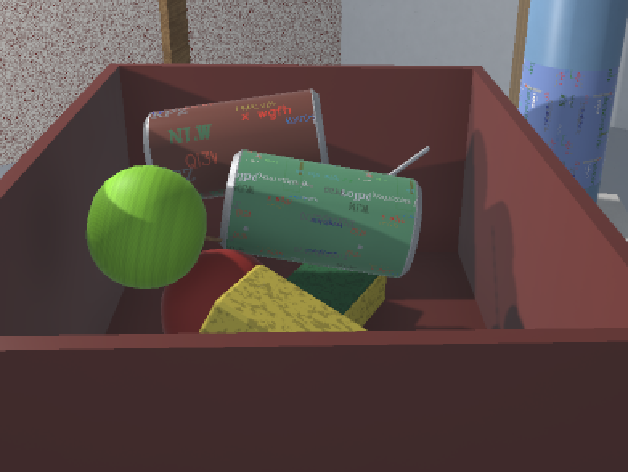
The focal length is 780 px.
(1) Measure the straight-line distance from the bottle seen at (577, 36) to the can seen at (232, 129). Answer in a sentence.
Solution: The straight-line distance between the bottle seen at (577, 36) and the can seen at (232, 129) is 0.336 meters.
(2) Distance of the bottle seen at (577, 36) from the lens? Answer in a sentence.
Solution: From where the picture was taken, the bottle seen at (577, 36) is about 0.668 meters away.
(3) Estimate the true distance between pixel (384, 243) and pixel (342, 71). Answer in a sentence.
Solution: The real-world distance between pixel (384, 243) and pixel (342, 71) is approximately 0.198 meters.
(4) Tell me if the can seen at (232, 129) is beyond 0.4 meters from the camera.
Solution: Yes.
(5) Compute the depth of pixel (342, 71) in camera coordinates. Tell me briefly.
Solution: Looking through the camera, pixel (342, 71) is about 0.623 meters away.
